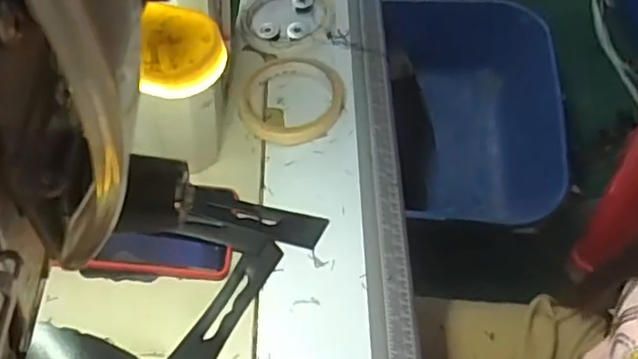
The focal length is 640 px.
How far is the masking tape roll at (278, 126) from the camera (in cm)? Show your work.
Endpoints: (239, 102), (344, 102)
Actual size ≈ 9.3 cm
Size in the image = 344 − 239 = 105 px
Distance = focal length × actual size ÷ size in the image = 640 × 9.3 ÷ 105 = 56.7 cm
